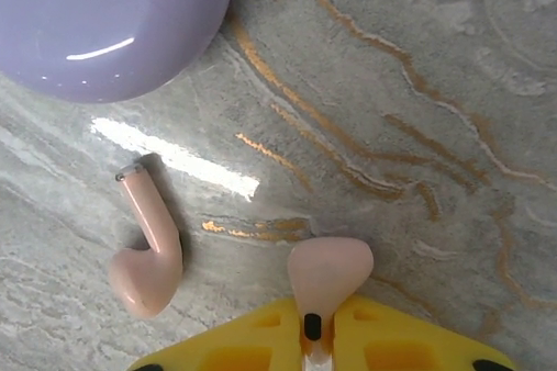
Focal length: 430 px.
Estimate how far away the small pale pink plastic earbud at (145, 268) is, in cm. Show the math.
True size ≈ 2.8 cm
Opposite edges: (142, 317), (152, 180)
Apparent size = √((152 − 142)² + (317 − 180)²) = 137 px
Depth = focal length × true size / apparent size = 430 × 2.8 / 137 = 8.8 cm
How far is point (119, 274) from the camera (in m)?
0.087
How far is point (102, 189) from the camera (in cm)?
9.3
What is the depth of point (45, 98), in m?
0.088
